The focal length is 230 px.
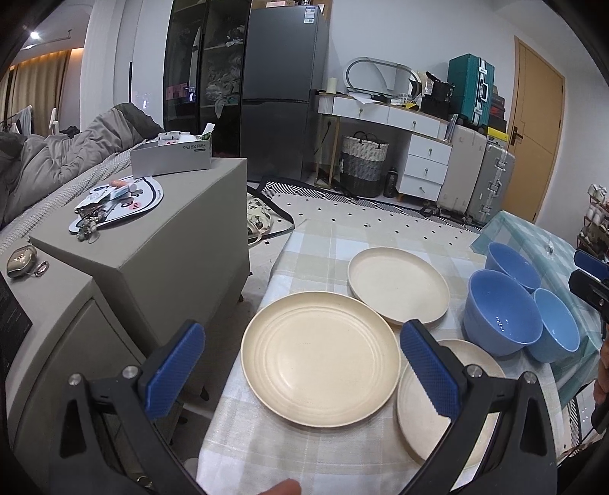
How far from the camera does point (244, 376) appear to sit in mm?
252

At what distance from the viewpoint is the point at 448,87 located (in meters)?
1.124

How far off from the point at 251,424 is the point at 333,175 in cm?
189.5

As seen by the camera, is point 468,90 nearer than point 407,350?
No

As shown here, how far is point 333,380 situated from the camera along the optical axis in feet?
0.845

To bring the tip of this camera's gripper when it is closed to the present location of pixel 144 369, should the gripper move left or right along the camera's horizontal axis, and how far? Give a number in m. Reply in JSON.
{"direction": "left", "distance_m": 0.057}

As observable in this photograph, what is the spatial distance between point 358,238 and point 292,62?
142.5 centimetres

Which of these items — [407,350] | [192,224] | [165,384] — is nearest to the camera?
[165,384]

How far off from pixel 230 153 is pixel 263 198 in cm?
81.9

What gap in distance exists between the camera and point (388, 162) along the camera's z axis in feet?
5.717

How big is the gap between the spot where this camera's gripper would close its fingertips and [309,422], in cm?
17.3

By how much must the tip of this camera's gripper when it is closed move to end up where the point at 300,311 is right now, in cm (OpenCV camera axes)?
(-0.2, 5.3, 20.9)

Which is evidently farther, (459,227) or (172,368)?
(459,227)

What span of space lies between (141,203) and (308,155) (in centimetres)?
160.9

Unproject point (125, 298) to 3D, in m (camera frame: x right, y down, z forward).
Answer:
(-0.208, 0.054, 0.214)

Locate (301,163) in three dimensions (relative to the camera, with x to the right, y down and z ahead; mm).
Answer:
(-4, -652, 1632)

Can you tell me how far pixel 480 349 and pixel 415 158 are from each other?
158.6 cm

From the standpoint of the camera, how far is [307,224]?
0.562m

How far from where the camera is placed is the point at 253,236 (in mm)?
1106

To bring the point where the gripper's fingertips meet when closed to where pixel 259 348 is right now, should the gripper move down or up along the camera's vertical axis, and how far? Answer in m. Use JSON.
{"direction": "down", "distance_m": 0.090}

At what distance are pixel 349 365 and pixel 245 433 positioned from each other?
0.156 m

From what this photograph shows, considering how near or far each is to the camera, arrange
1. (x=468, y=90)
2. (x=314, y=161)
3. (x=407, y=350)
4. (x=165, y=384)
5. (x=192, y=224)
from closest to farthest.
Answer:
(x=165, y=384), (x=407, y=350), (x=192, y=224), (x=468, y=90), (x=314, y=161)

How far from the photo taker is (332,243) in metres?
0.502

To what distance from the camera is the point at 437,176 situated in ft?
4.952

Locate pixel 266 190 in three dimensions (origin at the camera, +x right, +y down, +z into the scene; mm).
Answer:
(-258, -448, 1642)

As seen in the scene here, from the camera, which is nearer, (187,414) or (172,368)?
(172,368)

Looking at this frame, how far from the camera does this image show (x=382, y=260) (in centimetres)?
45.7
